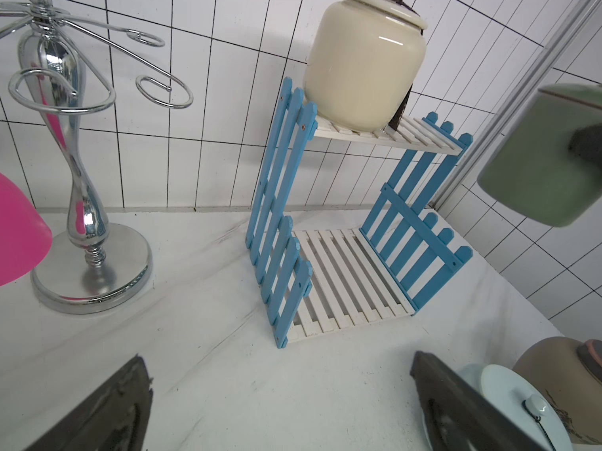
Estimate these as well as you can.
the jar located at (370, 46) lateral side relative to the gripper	right
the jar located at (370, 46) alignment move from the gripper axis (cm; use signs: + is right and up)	9.5, 10.8
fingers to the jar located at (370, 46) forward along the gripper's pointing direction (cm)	24.4
